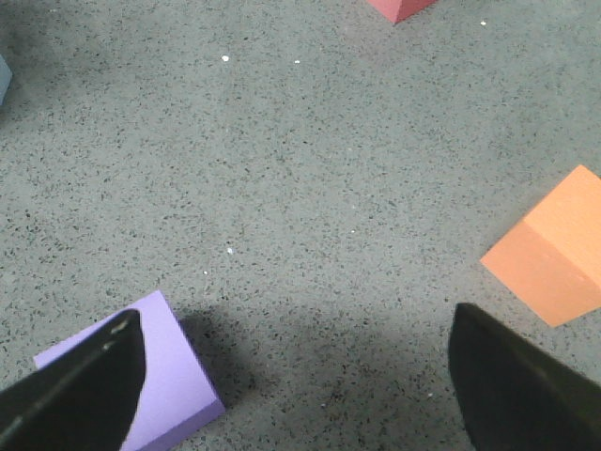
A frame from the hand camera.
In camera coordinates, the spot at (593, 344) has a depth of 0.291 metres.
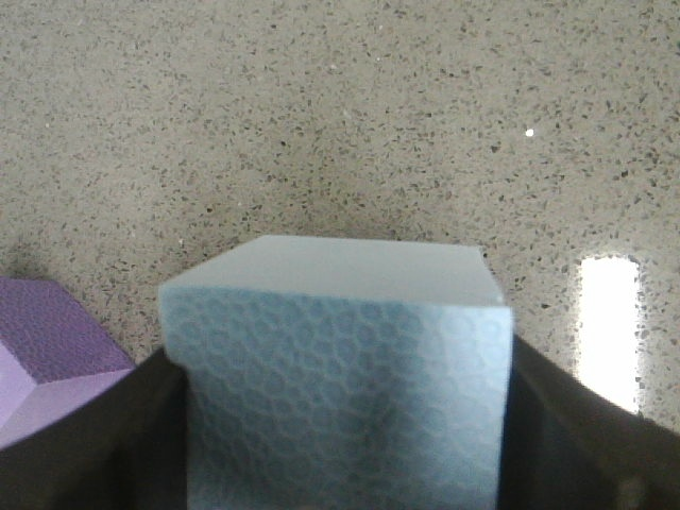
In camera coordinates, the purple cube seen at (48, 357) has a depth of 0.195 metres.
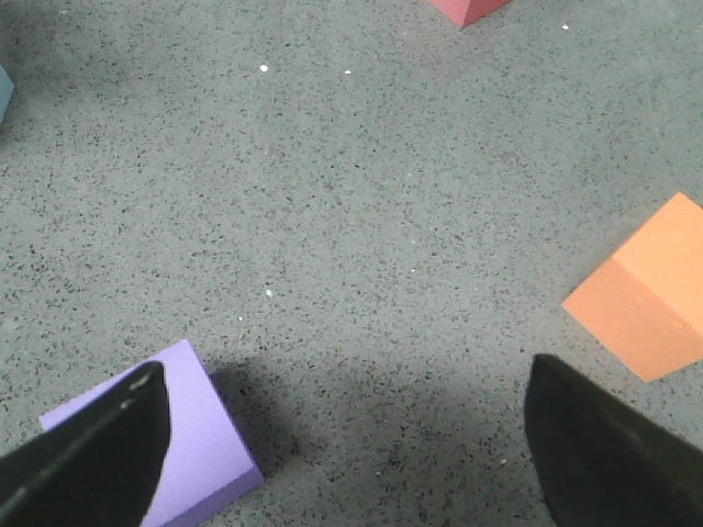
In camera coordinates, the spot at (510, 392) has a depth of 0.286 metres.
